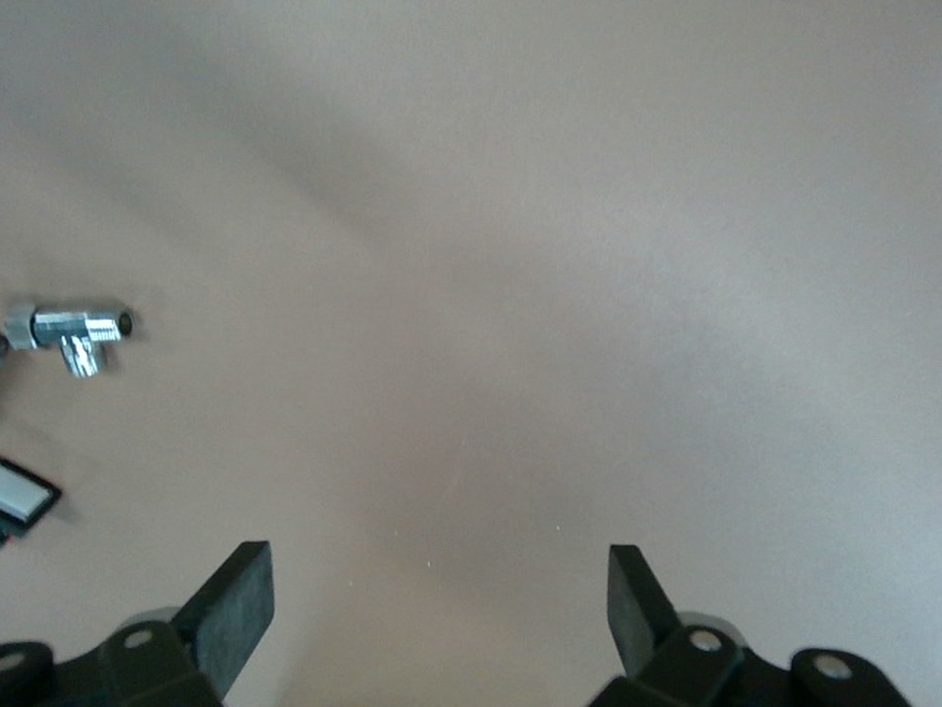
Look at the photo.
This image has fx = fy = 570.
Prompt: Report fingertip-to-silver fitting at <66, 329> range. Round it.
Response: 27 centimetres.

